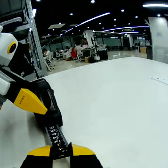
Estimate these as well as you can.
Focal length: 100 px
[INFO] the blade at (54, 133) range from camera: 125 mm
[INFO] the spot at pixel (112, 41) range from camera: 6054 mm
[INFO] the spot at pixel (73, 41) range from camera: 6082 mm
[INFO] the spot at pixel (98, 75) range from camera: 432 mm
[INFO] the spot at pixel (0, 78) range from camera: 98 mm
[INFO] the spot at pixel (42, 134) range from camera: 151 mm
